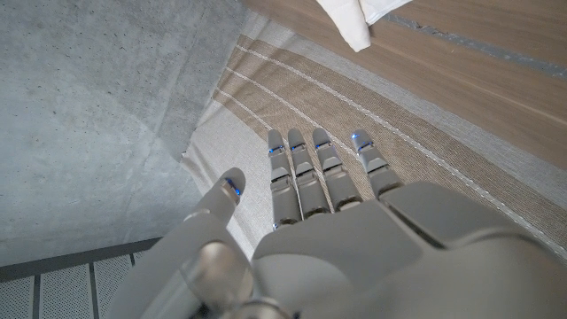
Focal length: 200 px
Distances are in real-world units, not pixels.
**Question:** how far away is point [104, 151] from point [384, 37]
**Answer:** Between point [384, 37] and point [104, 151], the distance is 116.8 centimetres.

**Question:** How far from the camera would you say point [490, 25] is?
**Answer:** The distance from the camera to point [490, 25] is 20.3 centimetres.

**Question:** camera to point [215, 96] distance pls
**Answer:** In this image, the depth of point [215, 96] is roughly 103.1 centimetres.

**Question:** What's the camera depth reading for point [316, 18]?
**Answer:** The distance between the lens and point [316, 18] is 48.6 centimetres.

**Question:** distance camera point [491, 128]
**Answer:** Point [491, 128] sits 38.6 centimetres from the camera.

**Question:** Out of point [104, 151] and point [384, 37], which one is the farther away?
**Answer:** Between point [384, 37] and point [104, 151], the one that lies farther from the camera is point [104, 151].

